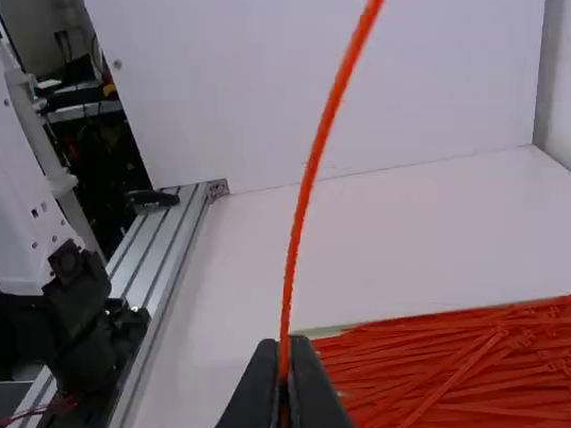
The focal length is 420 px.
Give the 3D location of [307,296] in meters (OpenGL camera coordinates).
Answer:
(0.029, -0.111, -0.564)

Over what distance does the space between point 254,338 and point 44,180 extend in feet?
0.98

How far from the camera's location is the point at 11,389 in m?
0.55

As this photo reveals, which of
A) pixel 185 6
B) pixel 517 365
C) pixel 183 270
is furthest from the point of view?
pixel 185 6

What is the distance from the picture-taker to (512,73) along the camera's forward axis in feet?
2.47

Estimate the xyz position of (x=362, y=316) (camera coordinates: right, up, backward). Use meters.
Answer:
(0.095, -0.126, -0.514)

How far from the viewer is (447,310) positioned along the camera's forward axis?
1.635 feet

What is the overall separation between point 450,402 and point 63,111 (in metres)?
1.73

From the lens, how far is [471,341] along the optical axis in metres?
0.45

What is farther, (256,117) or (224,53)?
(256,117)

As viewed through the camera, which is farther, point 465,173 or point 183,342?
point 465,173

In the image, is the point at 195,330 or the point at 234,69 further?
the point at 234,69

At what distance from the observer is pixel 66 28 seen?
1706mm

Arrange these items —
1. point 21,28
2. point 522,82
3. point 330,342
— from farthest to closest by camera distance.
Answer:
point 21,28
point 522,82
point 330,342

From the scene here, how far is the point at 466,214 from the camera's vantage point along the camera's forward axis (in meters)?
0.66

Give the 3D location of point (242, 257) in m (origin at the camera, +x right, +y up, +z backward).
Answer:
(-0.069, -0.069, -0.674)

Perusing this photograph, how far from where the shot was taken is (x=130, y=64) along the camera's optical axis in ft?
2.47

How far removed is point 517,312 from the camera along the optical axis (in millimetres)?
463

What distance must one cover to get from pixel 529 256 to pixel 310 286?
0.969 feet

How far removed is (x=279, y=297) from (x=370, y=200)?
10.80 inches

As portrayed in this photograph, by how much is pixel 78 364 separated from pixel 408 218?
50.4 centimetres

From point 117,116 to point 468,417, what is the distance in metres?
1.65

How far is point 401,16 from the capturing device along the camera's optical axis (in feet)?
2.32
